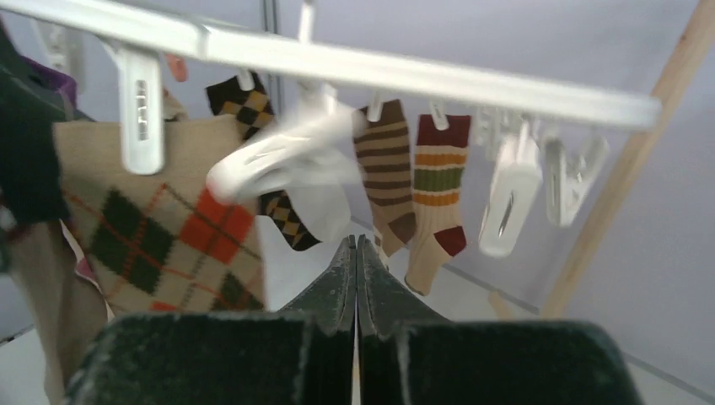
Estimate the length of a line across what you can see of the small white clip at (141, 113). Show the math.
Real size ≈ 5.5 cm
Edges: (129, 45), (152, 173)
Apparent size = √((152 - 129)² + (173 - 45)²) = 130 px
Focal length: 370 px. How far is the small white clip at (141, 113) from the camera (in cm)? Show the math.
Distance from the camera = focal length · real size / apparent size = 370 · 5.5 / 130 = 15.7 cm
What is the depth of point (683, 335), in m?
0.59
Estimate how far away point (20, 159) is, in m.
0.16
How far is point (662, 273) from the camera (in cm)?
57.3
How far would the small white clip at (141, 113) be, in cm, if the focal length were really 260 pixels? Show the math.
Distance from the camera = focal length · real size / apparent size = 260 · 5.5 / 130 = 11.0 cm
